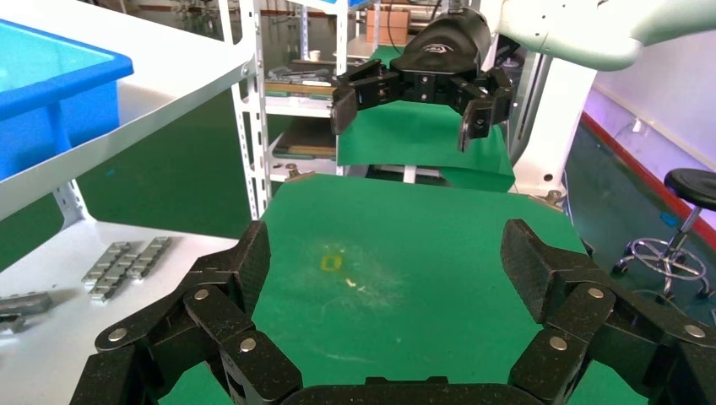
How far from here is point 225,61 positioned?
1.712 ft

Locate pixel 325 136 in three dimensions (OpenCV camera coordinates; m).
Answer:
(-0.159, -0.339, 1.758)

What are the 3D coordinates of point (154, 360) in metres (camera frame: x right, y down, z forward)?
(-0.054, 0.041, 0.096)

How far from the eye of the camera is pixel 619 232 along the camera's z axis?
6.410 ft

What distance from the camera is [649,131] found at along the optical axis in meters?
2.391

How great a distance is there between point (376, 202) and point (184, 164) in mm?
1849

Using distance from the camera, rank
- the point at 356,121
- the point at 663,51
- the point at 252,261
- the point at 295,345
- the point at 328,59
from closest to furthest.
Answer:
the point at 252,261
the point at 295,345
the point at 356,121
the point at 328,59
the point at 663,51

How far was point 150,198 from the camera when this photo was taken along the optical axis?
1916 mm

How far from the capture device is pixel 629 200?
221.2 centimetres

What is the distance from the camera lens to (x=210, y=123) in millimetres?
2686

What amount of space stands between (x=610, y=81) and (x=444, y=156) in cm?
238.2

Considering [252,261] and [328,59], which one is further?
[328,59]

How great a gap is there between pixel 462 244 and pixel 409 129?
28.73 inches

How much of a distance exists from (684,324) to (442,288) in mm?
457

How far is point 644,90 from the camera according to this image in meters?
2.474

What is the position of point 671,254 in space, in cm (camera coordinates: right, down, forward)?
(138.0, 20.9, 160.6)

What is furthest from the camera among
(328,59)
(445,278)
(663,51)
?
(663,51)

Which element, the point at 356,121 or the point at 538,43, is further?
the point at 356,121

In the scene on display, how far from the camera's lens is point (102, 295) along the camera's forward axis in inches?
23.75

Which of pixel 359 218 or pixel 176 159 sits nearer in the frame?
pixel 359 218

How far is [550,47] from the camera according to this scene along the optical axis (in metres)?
0.505

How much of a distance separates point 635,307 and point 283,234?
1.839 feet

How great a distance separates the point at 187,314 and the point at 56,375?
567mm
